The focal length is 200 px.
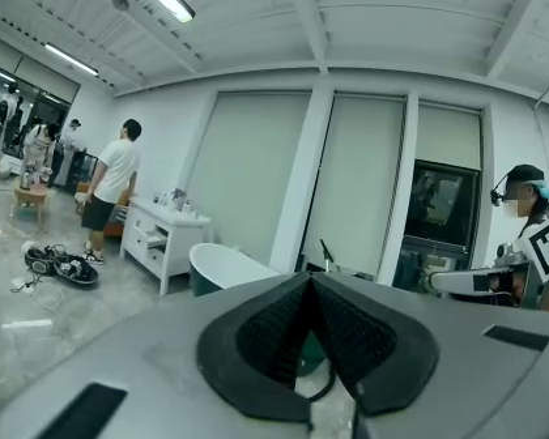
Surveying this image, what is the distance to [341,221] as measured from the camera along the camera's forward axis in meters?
1.84

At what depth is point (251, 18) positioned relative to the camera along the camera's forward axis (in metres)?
1.35

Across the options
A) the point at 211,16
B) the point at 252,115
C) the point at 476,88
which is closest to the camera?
the point at 476,88

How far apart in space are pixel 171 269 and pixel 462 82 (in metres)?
3.44

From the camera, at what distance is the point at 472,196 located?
1312mm

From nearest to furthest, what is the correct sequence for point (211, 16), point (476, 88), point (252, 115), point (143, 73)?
point (476, 88) < point (211, 16) < point (252, 115) < point (143, 73)

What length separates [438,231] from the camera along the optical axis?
1487mm

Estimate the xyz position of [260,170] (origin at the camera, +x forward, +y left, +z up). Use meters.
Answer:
(2.207, 0.164, 0.551)

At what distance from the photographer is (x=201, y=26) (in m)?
1.56

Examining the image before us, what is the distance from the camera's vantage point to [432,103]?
1.37 meters

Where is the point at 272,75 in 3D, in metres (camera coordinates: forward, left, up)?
(1.993, 0.076, 1.728)

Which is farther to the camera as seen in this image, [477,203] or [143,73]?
[143,73]

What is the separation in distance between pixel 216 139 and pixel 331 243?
6.506 ft

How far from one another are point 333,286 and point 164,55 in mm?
3760

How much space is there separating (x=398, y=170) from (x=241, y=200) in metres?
1.71

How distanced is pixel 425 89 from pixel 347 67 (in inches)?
33.87

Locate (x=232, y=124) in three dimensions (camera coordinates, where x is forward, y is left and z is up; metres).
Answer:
(2.425, 0.597, 1.232)

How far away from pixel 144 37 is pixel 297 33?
2260mm

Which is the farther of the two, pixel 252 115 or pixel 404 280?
pixel 252 115

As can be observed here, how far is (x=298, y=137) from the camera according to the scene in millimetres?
2026

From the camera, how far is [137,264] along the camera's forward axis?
229.2 centimetres

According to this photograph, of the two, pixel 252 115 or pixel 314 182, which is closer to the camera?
pixel 314 182

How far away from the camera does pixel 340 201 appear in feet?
6.04
